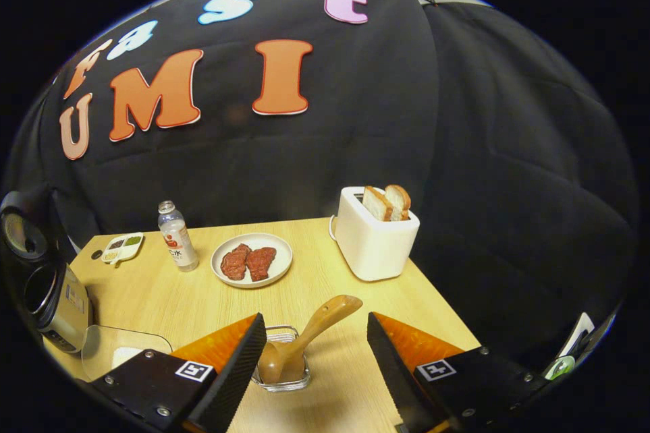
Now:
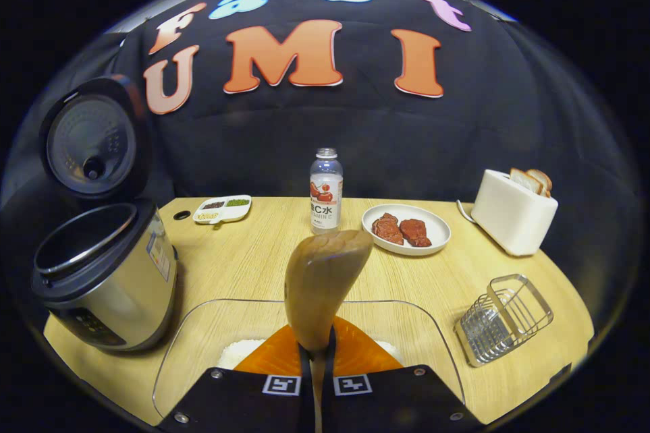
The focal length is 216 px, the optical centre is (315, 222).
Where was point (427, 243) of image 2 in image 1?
[265, 275]
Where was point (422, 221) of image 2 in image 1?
[274, 249]
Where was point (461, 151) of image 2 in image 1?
[332, 165]
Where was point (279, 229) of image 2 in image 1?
[156, 266]
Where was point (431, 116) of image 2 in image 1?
[293, 134]
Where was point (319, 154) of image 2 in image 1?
[161, 210]
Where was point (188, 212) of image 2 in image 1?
[101, 252]
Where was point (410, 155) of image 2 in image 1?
[274, 178]
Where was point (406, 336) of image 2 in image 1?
hidden
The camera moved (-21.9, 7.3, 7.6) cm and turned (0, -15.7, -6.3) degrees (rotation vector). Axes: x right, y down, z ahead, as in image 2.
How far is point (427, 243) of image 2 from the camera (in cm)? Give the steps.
In image 1: (265, 275)
Lens distortion: too large to triangulate
Estimated depth ≈ 37.8 cm
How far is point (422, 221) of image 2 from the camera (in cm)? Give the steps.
In image 1: (274, 249)
Lens distortion: too large to triangulate
Estimated depth ≈ 46.0 cm
